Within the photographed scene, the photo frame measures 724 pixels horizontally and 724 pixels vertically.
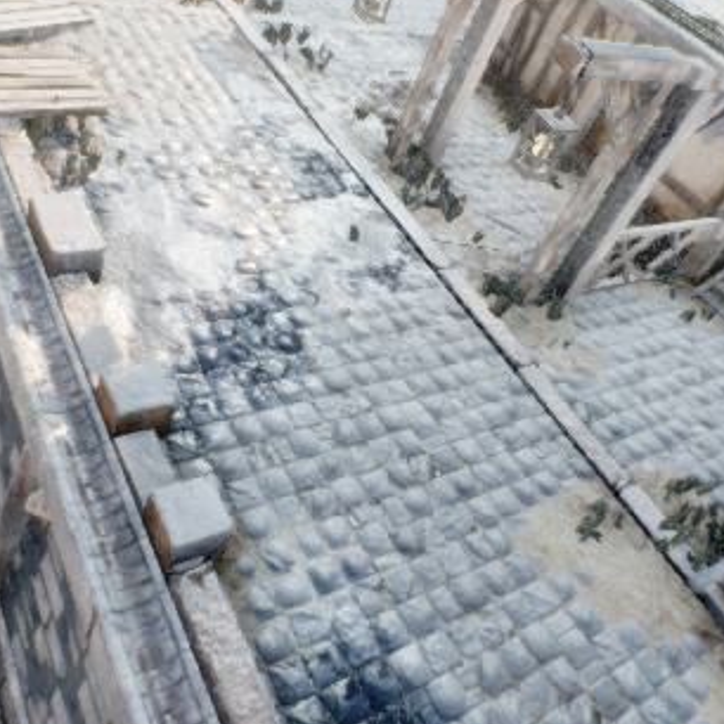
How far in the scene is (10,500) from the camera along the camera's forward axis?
20.1 feet

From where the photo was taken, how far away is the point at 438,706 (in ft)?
16.4

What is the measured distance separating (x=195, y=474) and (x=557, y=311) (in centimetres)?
443

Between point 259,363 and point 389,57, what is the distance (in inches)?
292

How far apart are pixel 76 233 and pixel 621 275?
21.3 ft

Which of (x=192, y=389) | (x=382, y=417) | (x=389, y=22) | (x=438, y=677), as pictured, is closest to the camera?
(x=438, y=677)

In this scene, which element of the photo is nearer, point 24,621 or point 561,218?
point 24,621

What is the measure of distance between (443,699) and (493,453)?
215 centimetres

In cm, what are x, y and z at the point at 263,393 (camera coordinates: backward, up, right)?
(-618, -22, -79)

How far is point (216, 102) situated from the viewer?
9.00 meters

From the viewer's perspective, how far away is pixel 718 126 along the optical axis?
9682mm

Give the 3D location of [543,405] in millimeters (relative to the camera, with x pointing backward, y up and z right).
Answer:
(-7217, -374, 1708)

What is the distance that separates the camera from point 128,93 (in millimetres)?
8481

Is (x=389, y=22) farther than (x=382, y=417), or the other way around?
(x=389, y=22)

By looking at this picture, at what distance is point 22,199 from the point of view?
6.49 meters

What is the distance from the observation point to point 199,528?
476 centimetres

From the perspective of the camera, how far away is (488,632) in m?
5.45

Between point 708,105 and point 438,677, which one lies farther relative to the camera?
point 708,105

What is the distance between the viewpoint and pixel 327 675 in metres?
4.88

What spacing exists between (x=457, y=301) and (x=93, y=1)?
6511mm

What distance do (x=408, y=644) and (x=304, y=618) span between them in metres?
0.71

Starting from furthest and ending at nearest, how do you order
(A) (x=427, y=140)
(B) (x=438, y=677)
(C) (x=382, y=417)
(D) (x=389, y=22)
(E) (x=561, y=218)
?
1. (D) (x=389, y=22)
2. (A) (x=427, y=140)
3. (E) (x=561, y=218)
4. (C) (x=382, y=417)
5. (B) (x=438, y=677)

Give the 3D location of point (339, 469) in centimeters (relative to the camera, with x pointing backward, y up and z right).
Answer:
(-593, -79, -17)
